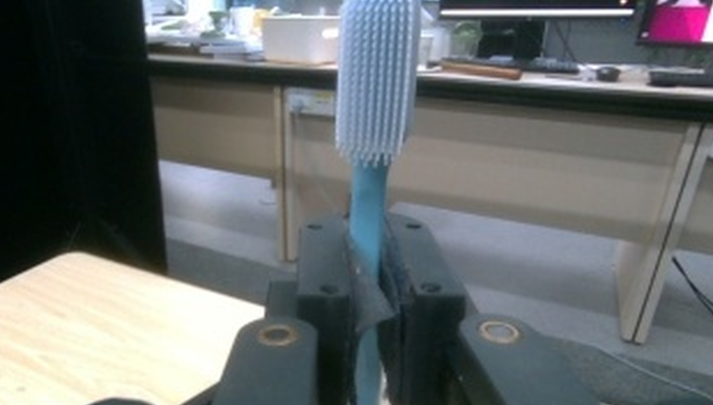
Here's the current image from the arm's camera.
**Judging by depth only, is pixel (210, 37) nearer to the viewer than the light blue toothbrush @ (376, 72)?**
no

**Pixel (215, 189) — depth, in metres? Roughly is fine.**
2.63

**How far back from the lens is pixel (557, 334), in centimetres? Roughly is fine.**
155

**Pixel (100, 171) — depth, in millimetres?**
1446

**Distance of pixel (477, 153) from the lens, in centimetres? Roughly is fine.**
149

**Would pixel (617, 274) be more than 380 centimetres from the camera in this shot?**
no

